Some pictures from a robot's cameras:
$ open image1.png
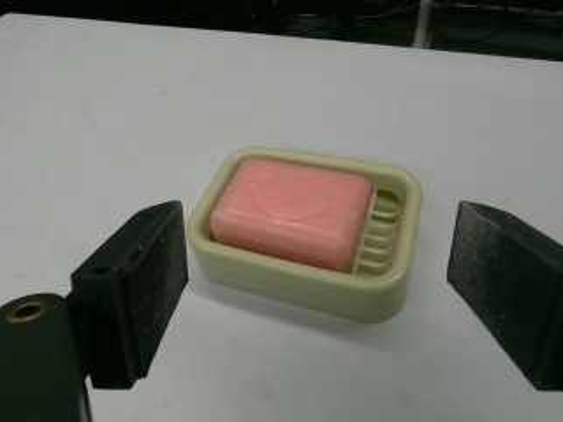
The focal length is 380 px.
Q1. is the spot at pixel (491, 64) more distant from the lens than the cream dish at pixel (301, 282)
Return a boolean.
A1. True

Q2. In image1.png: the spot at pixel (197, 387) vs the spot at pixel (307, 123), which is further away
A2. spot at pixel (307, 123)

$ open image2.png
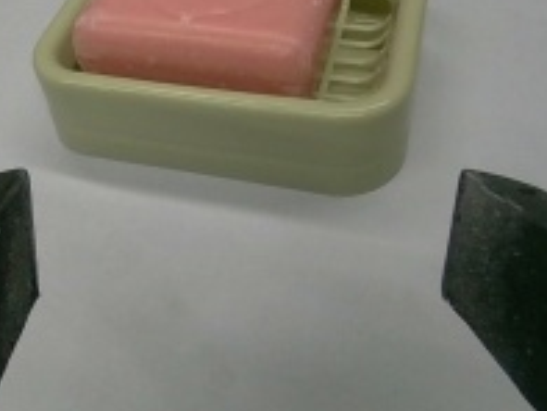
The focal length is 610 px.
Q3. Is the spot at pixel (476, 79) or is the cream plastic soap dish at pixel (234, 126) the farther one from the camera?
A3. spot at pixel (476, 79)

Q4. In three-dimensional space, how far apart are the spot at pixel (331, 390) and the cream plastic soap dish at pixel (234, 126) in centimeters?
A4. 8

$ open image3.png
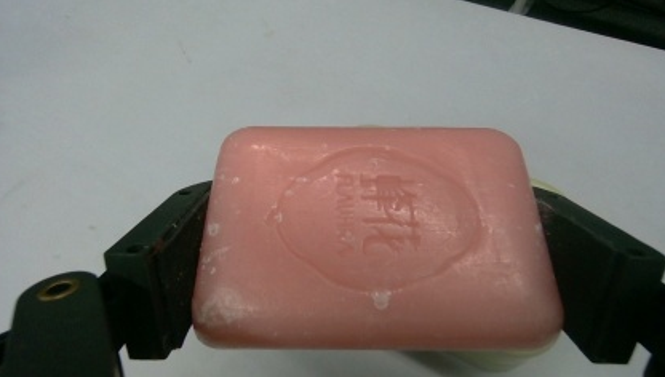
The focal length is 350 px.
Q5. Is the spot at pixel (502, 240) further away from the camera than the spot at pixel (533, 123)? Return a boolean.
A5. False

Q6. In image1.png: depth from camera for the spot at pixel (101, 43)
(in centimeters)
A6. 44

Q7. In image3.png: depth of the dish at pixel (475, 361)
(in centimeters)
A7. 15

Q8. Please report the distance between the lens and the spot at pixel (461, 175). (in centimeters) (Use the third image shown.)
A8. 8

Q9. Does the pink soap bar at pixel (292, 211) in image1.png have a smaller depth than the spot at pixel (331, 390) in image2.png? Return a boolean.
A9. False

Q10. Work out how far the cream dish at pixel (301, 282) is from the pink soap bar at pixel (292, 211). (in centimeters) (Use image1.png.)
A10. 4

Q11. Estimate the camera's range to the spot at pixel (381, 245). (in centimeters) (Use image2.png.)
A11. 18

